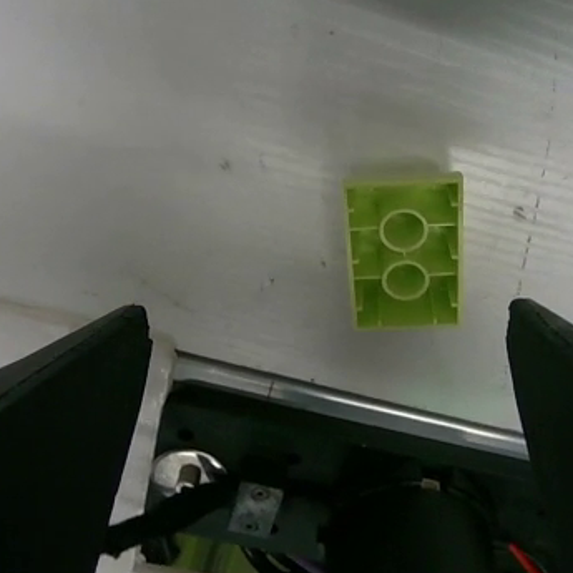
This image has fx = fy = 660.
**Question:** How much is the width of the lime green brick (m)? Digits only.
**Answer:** 0.03

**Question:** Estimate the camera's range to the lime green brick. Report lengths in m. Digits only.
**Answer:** 0.18

